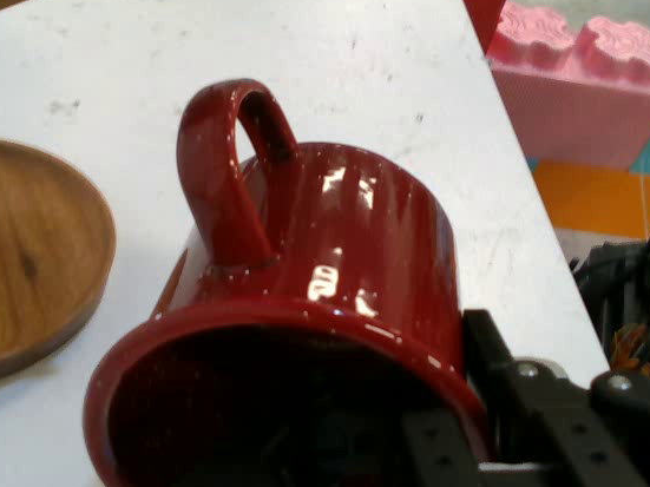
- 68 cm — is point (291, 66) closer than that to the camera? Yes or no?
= Yes
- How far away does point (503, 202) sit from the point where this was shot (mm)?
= 454
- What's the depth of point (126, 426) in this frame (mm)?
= 160
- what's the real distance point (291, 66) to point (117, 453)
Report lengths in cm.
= 40.4
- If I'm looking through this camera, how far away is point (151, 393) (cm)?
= 16.9
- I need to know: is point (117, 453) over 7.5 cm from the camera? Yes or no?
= Yes
